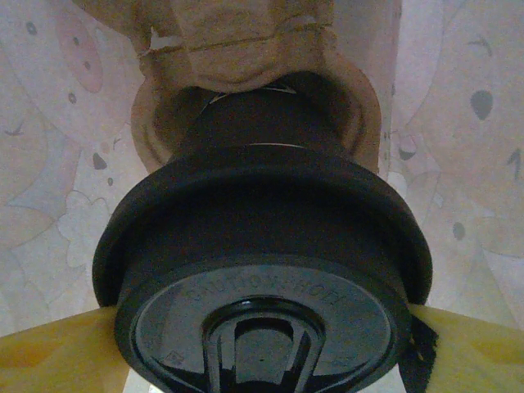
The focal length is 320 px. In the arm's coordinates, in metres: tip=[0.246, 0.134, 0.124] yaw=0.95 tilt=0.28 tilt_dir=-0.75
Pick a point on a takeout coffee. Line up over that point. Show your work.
Takeout coffee: at (262, 246)
Going straight down, the gripper lands at: (263, 318)
Error right in the image ~ 0.001 m
Error up in the image ~ 0.042 m
Image right, in the arm's axes = (cos(yaw), sin(yaw)) = (cos(0.95), sin(0.95)) = (0.582, 0.813)
Image up, in the arm's axes = (-sin(yaw), cos(yaw)) = (-0.813, 0.582)
Move = error right * image right + error up * image up = 0.001 * (0.582, 0.813) + 0.042 * (-0.813, 0.582) = (-0.034, 0.025) m
New position = tip + move = (0.246, 0.134) + (-0.034, 0.025) = (0.212, 0.159) m
Distance to move = sqrt((-0.034)**2 + 0.025**2) = 0.042 m
Lined up before moving (within 0.02 m)? 0.042 >= 0.02, so no
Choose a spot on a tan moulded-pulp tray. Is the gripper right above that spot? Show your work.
Tan moulded-pulp tray: at (237, 33)
Going straight down, the gripper lands at: (263, 318)
Error right in the image ~ -0.010 m
Error up in the image ~ 0.058 m
Image right, in the arm's axes = (cos(yaw), sin(yaw)) = (cos(0.95), sin(0.95)) = (0.582, 0.813)
Image up, in the arm's axes = (-sin(yaw), cos(yaw)) = (-0.813, 0.582)
Move = error right * image right + error up * image up = -0.010 * (0.582, 0.813) + 0.058 * (-0.813, 0.582) = (-0.053, 0.026) m
New position = tip + move = (0.246, 0.134) + (-0.053, 0.026) = (0.193, 0.160) m
Distance to move = sqrt((-0.053)**2 + 0.026**2) = 0.059 m
Lined up (within 0.02 m)? 0.059 >= 0.02, so no
